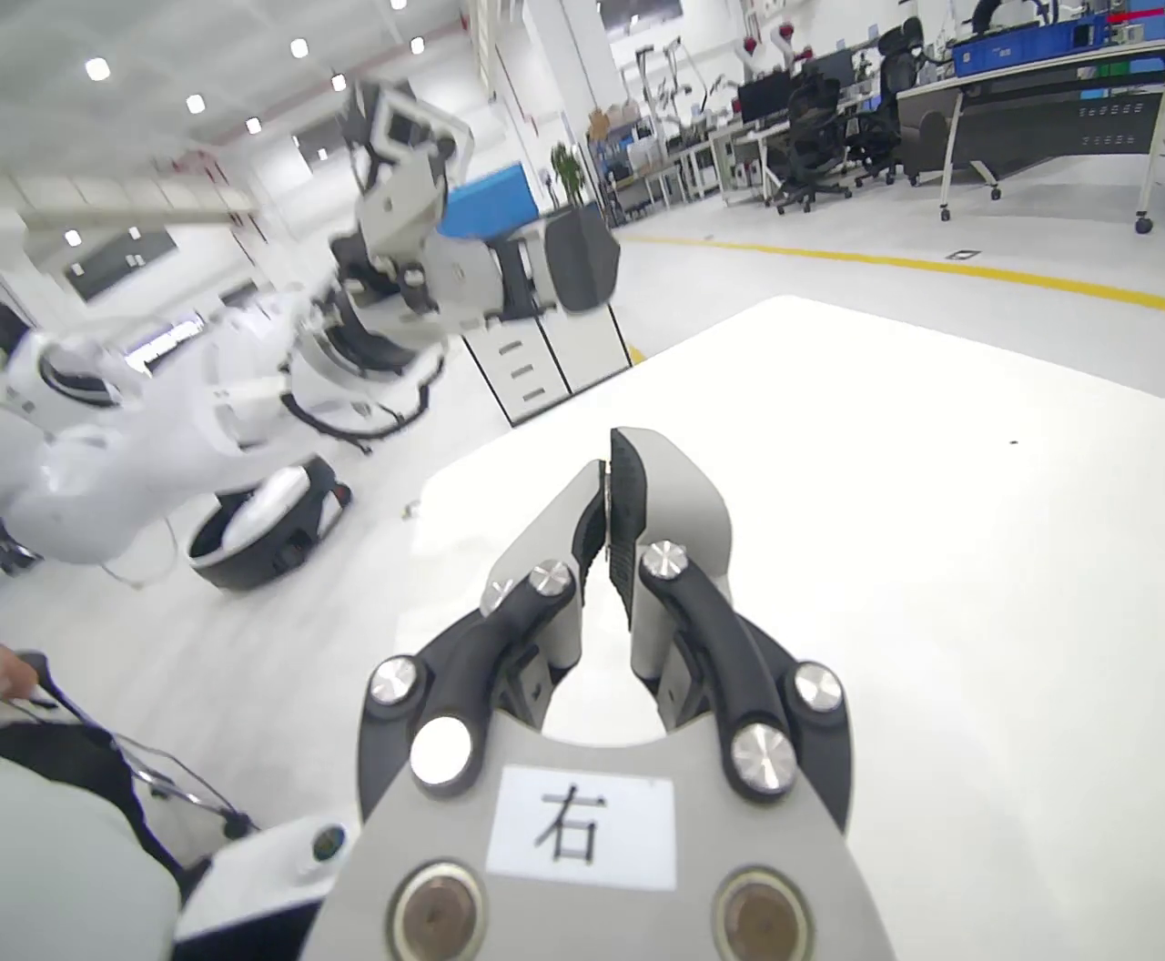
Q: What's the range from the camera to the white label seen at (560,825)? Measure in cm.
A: 5.4 cm
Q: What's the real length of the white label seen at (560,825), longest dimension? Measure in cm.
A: 2.3 cm
